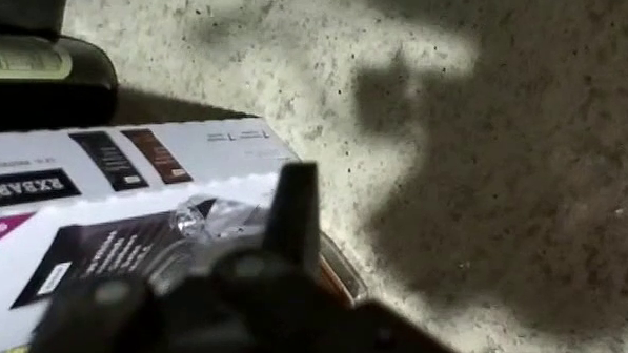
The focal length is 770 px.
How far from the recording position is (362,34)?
1.730ft

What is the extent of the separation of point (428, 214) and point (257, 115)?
0.512 ft

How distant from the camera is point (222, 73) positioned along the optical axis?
1.963 feet

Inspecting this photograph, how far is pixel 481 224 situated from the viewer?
0.492 m

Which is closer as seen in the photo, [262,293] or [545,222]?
[262,293]

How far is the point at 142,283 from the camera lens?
0.381 feet

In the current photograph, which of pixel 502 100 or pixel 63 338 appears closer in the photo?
pixel 63 338

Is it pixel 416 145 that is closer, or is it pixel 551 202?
pixel 551 202

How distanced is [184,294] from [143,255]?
36.4 cm

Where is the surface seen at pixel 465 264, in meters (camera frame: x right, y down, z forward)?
(0.098, 0.056, 0.501)

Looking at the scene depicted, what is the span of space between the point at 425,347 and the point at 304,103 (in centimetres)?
47.3

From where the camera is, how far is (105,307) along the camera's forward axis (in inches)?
4.28

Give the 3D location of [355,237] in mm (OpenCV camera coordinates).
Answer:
(29, 42, 545)

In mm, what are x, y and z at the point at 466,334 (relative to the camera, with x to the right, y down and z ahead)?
(99, 102, 506)

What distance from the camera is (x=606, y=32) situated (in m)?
0.437

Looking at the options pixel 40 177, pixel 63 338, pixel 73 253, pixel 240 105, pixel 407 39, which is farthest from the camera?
pixel 240 105

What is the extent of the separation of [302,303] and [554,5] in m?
0.394

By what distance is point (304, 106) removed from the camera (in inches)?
22.02

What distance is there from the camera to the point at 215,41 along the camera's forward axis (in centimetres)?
60.0

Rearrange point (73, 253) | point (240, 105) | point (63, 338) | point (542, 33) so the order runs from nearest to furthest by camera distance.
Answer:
point (63, 338)
point (73, 253)
point (542, 33)
point (240, 105)

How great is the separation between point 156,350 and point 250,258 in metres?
0.018

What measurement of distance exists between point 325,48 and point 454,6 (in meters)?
0.102

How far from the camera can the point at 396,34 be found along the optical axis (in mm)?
513
